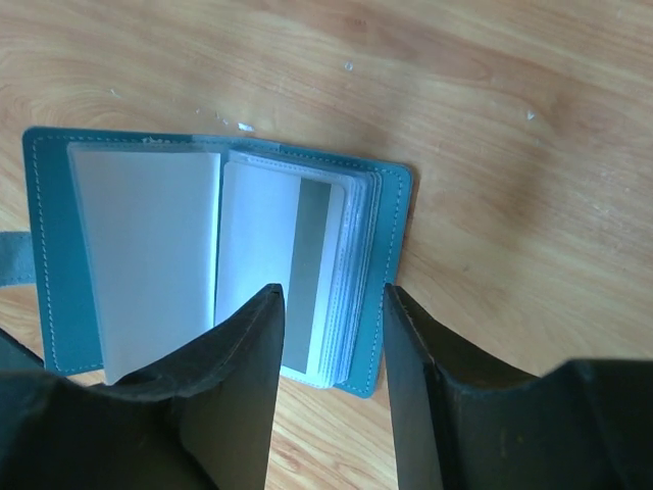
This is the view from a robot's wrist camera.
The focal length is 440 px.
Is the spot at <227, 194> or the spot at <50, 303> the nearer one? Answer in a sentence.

Of the two, the spot at <227, 194> and the spot at <50, 303>, the one nearest the camera is the spot at <50, 303>.

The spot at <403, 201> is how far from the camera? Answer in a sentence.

From the lens, the spot at <403, 201> is about 16.8cm away.

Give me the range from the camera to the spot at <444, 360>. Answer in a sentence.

The spot at <444, 360> lies at roughly 8.1cm from the camera.

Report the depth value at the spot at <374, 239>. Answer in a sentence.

The distance from the camera to the spot at <374, 239> is 17.3cm.

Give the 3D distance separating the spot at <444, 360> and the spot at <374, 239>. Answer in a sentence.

The Euclidean distance from the spot at <444, 360> to the spot at <374, 239> measures 9.5cm.

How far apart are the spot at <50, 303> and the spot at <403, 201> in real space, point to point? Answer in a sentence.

The Euclidean distance from the spot at <50, 303> to the spot at <403, 201> measures 13.0cm.

